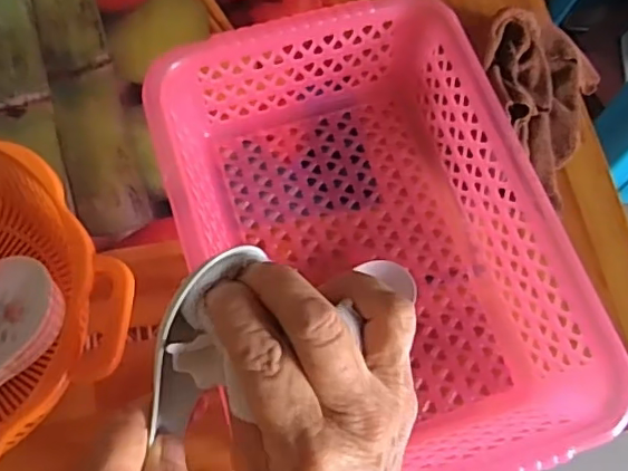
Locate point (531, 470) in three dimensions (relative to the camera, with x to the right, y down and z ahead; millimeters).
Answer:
(112, 121, 328)

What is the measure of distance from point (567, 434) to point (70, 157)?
1.236ft

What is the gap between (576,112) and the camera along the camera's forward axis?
0.480 meters

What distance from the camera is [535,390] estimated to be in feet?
1.321

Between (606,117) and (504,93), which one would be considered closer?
(504,93)

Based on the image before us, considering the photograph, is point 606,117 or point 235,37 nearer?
point 235,37

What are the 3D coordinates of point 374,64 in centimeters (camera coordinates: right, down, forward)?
(4.5, -12.8, 46.7)

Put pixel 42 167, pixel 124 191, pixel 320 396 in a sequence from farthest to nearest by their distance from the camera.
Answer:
pixel 124 191 → pixel 42 167 → pixel 320 396

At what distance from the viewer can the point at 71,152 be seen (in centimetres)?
46.6

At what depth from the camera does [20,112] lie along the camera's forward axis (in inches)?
18.76

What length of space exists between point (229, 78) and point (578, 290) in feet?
0.864

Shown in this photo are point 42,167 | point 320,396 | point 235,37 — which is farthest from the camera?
point 235,37

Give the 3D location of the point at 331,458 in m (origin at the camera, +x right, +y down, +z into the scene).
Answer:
(0.006, 0.078, 0.222)

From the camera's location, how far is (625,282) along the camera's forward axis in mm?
444

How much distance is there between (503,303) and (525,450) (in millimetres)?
117

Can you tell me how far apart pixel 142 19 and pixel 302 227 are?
0.226 metres

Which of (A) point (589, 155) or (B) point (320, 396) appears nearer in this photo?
(B) point (320, 396)

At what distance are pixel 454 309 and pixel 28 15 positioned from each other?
16.17 inches

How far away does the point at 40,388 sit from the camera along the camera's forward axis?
1.080 feet

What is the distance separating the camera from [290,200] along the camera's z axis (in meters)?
0.455

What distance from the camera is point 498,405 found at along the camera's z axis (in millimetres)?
405

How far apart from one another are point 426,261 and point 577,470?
0.621 metres

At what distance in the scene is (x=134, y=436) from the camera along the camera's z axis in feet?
0.787
